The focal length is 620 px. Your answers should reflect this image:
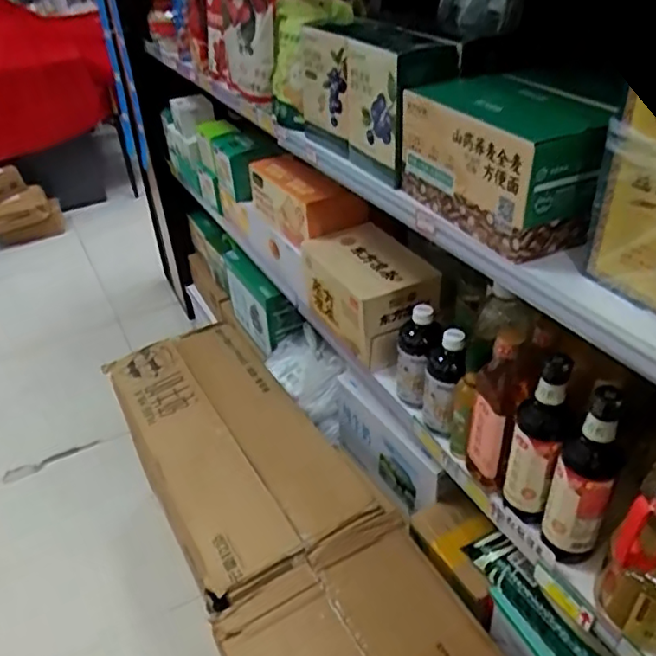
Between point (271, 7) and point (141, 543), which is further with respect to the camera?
point (141, 543)

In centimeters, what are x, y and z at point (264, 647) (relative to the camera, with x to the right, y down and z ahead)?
(-9.1, 45.6, 88.4)

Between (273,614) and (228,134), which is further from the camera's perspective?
(228,134)

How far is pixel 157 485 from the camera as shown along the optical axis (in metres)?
1.171

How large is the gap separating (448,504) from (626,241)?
61.9cm

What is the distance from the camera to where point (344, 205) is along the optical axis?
1129 mm

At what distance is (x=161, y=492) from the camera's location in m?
1.172

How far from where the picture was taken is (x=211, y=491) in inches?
46.45

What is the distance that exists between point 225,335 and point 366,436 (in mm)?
446

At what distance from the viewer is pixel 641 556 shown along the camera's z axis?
2.098ft

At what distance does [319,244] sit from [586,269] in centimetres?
60.2

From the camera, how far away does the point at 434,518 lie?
105.3 cm

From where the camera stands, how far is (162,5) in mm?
1578

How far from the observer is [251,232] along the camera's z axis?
1.483m

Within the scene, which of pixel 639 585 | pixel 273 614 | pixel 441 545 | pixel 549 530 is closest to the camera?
pixel 639 585

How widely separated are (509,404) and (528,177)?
0.934 feet

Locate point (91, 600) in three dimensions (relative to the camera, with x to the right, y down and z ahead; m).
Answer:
(-0.584, 0.672, 1.528)

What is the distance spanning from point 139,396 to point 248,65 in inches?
27.07

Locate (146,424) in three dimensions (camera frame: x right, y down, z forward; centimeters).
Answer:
(-36.7, 19.5, 125.2)

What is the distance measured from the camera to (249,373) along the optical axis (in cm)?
138.0

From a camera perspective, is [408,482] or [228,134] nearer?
[408,482]

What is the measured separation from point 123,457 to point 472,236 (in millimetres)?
1395

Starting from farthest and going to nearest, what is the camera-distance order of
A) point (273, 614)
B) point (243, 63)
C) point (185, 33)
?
point (185, 33) > point (243, 63) > point (273, 614)
